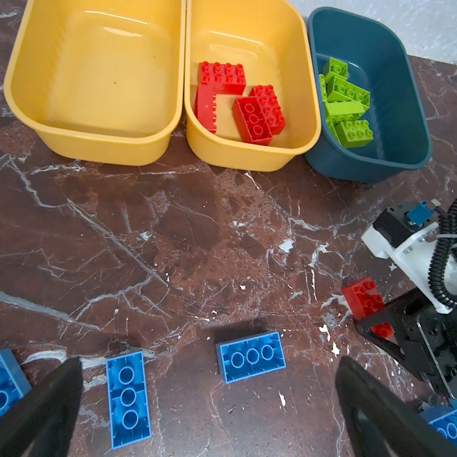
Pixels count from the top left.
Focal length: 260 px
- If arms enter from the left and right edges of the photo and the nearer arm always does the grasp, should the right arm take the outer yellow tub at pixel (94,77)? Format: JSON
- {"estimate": "no"}
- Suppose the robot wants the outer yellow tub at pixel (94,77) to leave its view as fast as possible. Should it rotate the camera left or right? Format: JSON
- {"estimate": "right"}
